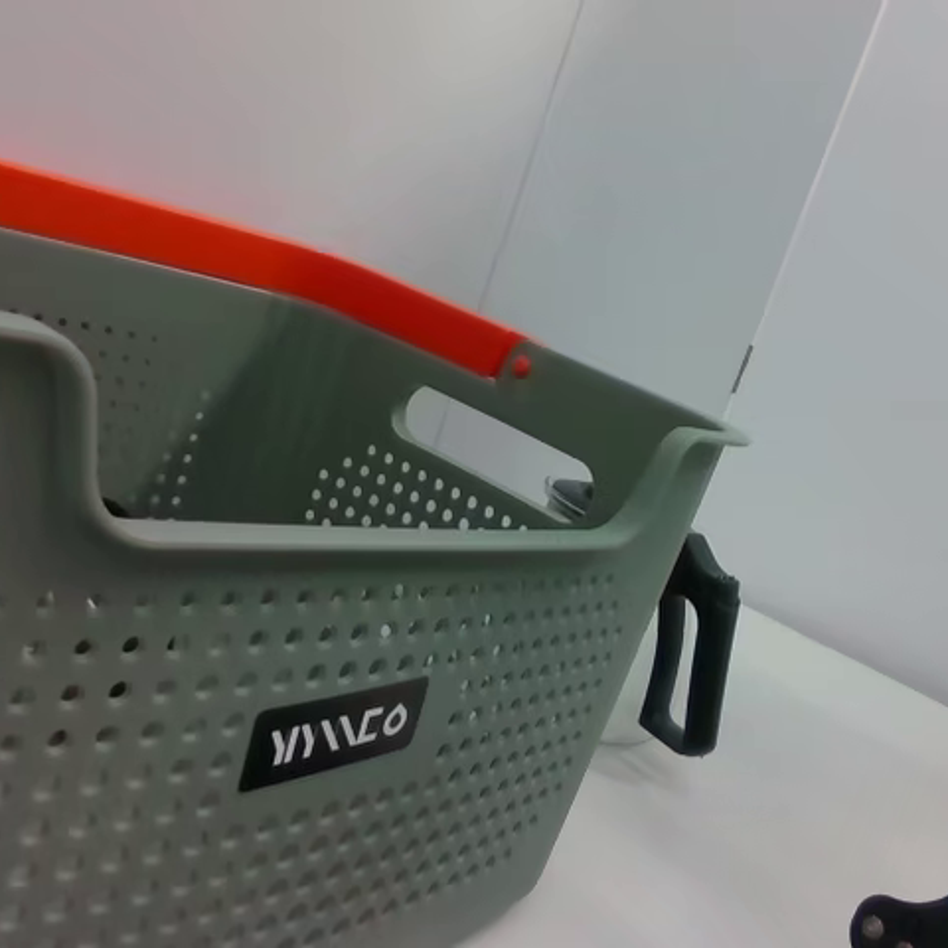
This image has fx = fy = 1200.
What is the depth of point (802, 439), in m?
1.015
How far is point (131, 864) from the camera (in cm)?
26.8
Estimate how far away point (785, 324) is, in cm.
102.4
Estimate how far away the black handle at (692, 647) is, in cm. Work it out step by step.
True size ≈ 10.4 cm
Edges: (675, 751), (709, 547)
Apparent size = √((709 - 675)² + (751 - 547)²) = 207 px
Distance from the camera = focal length × true size / apparent size = 1200 × 10.4 / 207 = 60.3 cm
